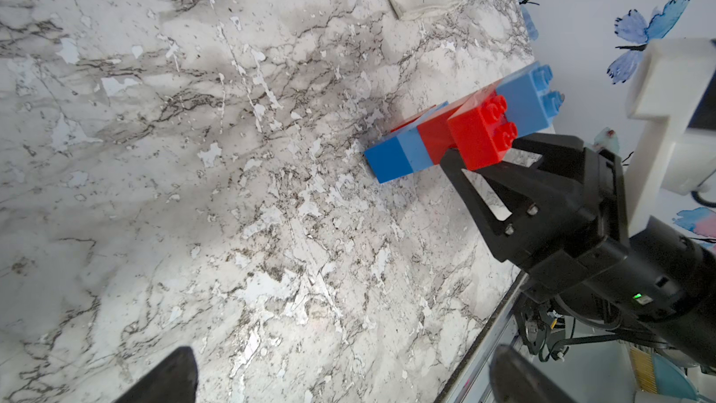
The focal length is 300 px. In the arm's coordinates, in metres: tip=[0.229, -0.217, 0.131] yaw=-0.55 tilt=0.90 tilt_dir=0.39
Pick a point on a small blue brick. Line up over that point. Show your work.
Small blue brick: pixel (524, 89)
Spot straight below the gripper: (224, 308)
Error right in the image ≈ 0.112 m
Error up in the image ≈ 0.114 m
Image right, in the arm's axes = (cos(yaw), sin(yaw)) = (cos(-0.55), sin(-0.55)) = (0.853, -0.523)
Image up, in the arm's axes = (-sin(yaw), cos(yaw)) = (0.523, 0.853)
Move = error right * image right + error up * image up = 0.112 * (0.853, -0.523) + 0.114 * (0.523, 0.853) = (0.155, 0.039) m
New position = tip + move = (0.229, -0.217) + (0.155, 0.039) = (0.384, -0.178) m
Distance to move = sqrt(0.155^2 + 0.039^2) = 0.160 m
Lined up already (within 0.02 m)? 0.160 >= 0.02, so no
